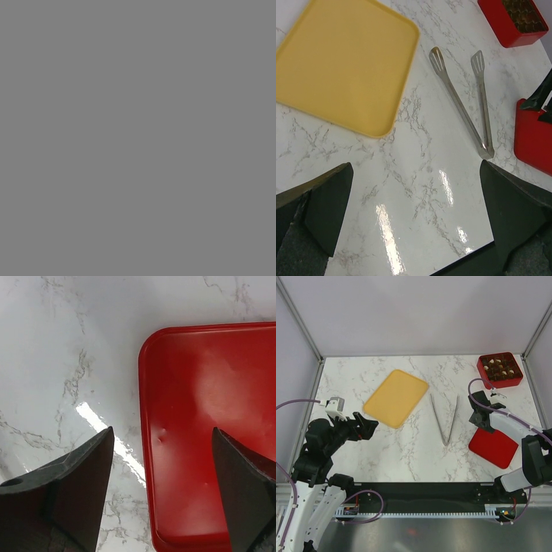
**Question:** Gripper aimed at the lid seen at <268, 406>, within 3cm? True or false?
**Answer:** false

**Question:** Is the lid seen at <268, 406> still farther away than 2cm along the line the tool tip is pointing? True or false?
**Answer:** true

